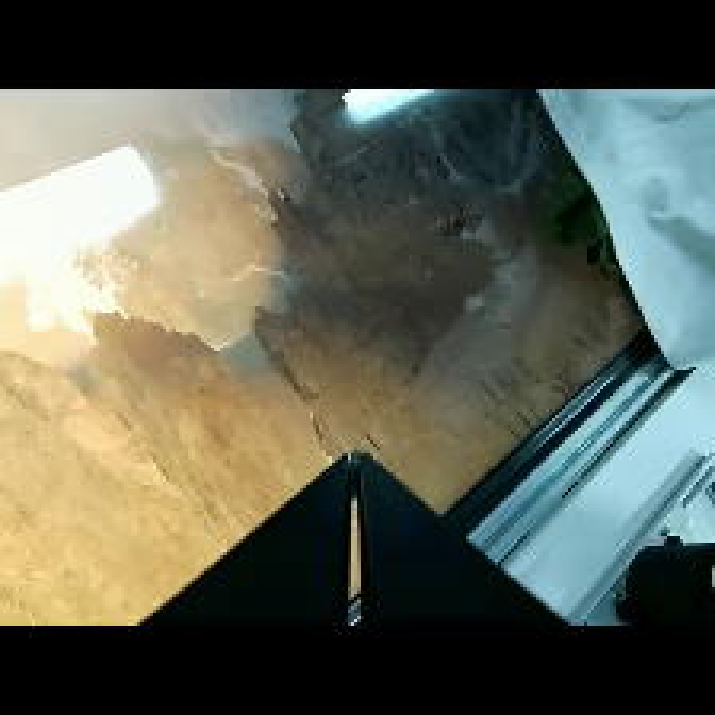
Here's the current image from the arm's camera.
Prompt: So how far away from us is the spot at pixel (655, 269) in this picture?
A: 430 millimeters
B: 764 millimeters
C: 1356 millimeters
D: 2408 millimeters
Response: B

Prompt: What distance is the spot at pixel (697, 406) from the camera at?
A: 446 millimeters
B: 824 millimeters
Response: B

Prompt: In this photo, does the spot at pixel (598, 387) lie less than 400 millimeters from the point the shot was taken from?
A: Yes
B: No
Response: B

Prompt: the depth at the spot at pixel (301, 314)?
A: 628 millimeters
B: 1050 millimeters
C: 1758 millimeters
D: 375 millimeters
Response: A

Prompt: Distance of the spot at pixel (435, 253) from the lens?
A: 364 millimeters
B: 708 millimeters
Response: B

Prompt: I need the actual distance from the spot at pixel (301, 314) to the spot at pixel (697, 406), not the on-screen one.
A: 800 millimeters
B: 1365 millimeters
C: 2329 millimeters
D: 469 millimeters
Response: D

